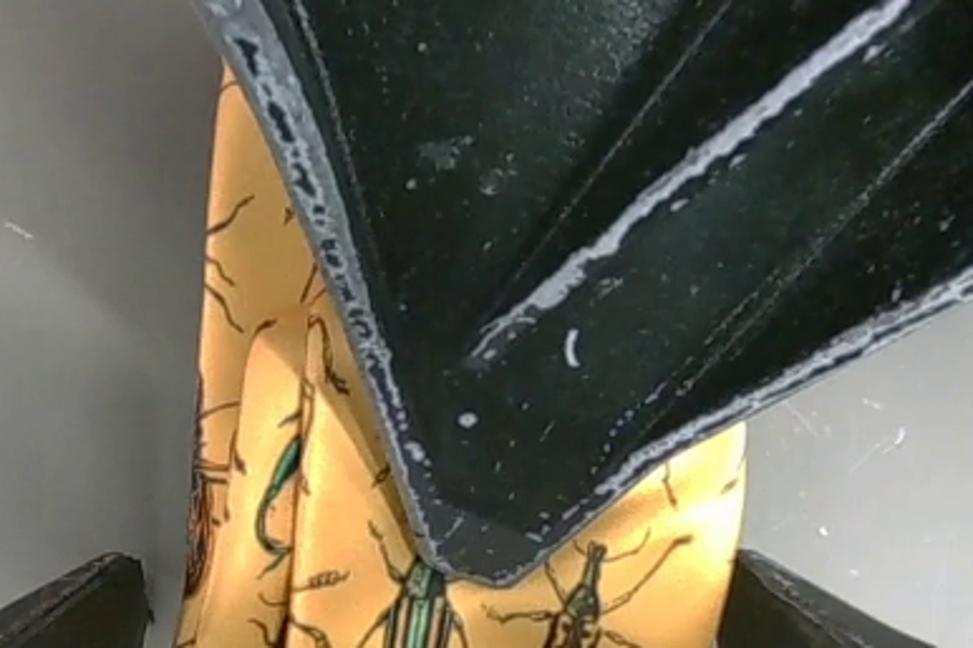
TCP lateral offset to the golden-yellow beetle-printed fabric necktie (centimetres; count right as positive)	-1.3
